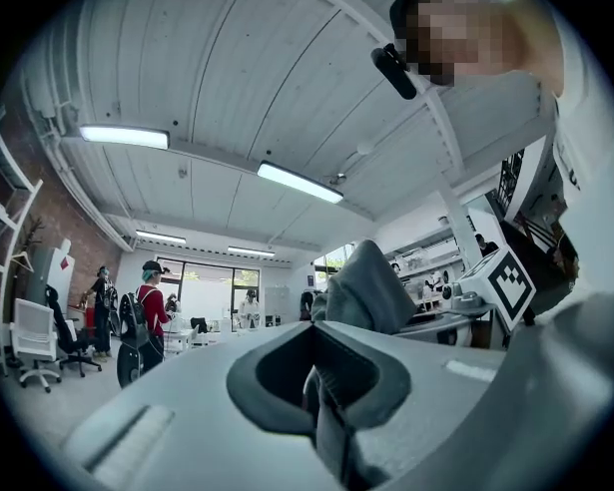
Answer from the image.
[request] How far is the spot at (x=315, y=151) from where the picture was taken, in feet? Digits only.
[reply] 5.6
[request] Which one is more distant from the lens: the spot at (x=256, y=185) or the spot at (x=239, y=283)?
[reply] spot at (x=239, y=283)
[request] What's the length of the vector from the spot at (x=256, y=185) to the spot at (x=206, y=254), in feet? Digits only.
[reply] 11.8
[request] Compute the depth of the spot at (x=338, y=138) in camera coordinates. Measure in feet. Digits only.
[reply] 5.0
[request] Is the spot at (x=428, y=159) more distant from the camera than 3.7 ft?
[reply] Yes.
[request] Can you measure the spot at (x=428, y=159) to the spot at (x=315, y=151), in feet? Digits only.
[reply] 5.6
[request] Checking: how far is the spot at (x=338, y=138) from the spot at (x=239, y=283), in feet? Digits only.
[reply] 16.4
